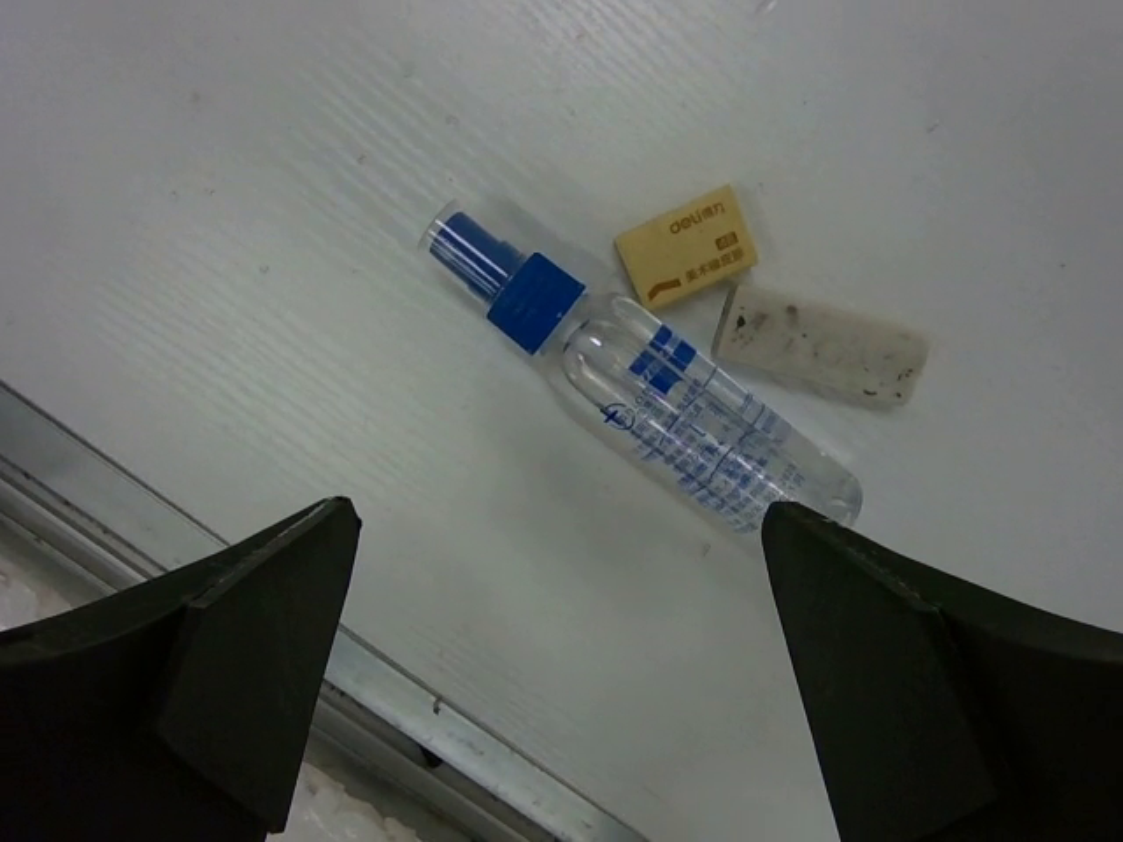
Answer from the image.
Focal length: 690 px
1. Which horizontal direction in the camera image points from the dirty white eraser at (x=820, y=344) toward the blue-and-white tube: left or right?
left
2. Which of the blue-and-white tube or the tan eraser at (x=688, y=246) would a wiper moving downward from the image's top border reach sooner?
the tan eraser
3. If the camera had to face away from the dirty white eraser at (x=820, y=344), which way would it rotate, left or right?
left
